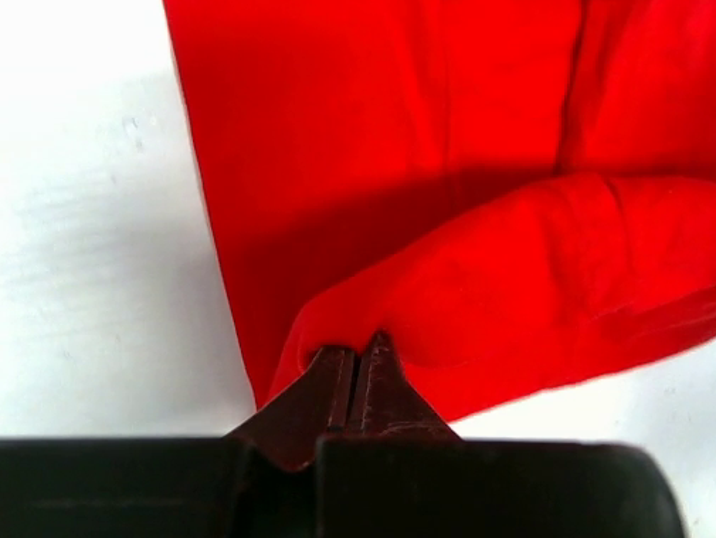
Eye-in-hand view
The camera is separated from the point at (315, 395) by 9.8 cm.
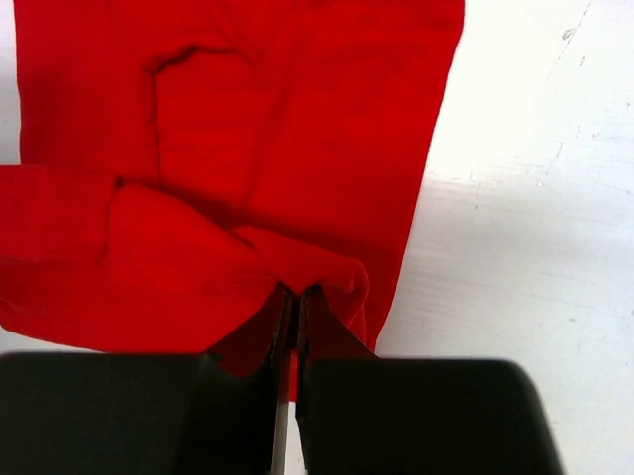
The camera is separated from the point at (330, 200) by 22.2 cm.
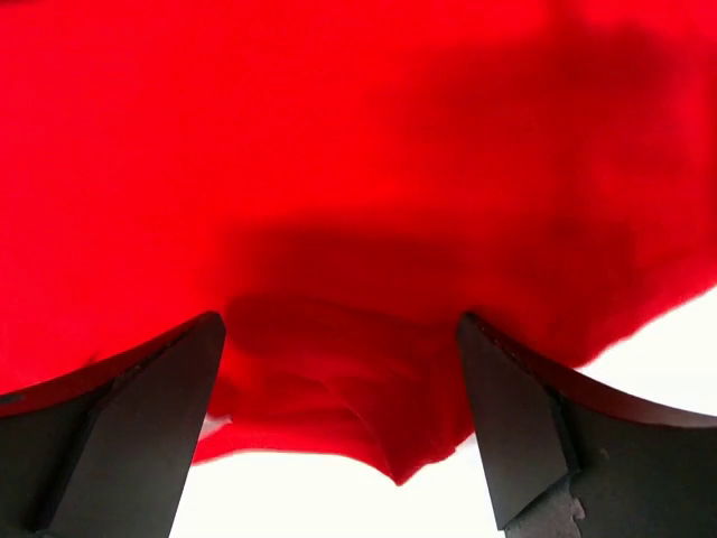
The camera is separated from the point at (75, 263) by 16.1 cm.
